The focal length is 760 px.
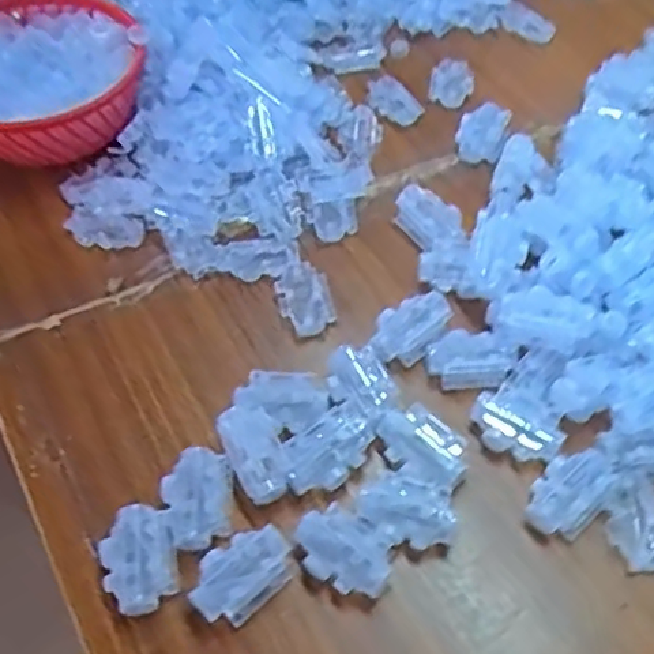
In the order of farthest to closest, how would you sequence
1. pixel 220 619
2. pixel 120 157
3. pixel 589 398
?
pixel 120 157 > pixel 589 398 > pixel 220 619

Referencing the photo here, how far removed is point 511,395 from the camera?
1.843 ft

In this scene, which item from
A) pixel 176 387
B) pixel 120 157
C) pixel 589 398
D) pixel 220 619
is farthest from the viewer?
pixel 120 157

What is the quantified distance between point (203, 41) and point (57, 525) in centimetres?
46.0

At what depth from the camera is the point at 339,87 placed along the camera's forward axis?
80.4 centimetres

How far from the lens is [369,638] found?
0.49 m

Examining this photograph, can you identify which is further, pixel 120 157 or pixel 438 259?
pixel 120 157

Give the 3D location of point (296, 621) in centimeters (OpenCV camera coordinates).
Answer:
(-2.0, 19.5, 49.3)

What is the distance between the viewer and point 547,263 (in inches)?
23.50

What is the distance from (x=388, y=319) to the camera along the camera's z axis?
60.2cm

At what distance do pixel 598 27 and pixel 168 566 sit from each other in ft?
2.37

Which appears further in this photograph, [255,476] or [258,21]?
[258,21]

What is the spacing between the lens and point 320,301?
63.4cm

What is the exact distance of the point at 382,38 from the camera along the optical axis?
0.84 meters

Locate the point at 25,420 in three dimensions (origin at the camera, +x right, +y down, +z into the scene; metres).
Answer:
(-0.223, 0.070, 0.578)

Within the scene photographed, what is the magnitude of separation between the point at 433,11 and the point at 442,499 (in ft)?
1.86

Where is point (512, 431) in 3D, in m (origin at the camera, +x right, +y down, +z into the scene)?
(0.137, 0.077, 0.552)

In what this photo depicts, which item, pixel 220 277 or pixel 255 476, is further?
pixel 220 277

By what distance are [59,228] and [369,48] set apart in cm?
37.8

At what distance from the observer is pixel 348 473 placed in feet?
1.77

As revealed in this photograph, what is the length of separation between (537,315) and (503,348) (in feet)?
0.12

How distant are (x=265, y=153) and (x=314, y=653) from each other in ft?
1.38

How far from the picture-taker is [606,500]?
51.8 cm
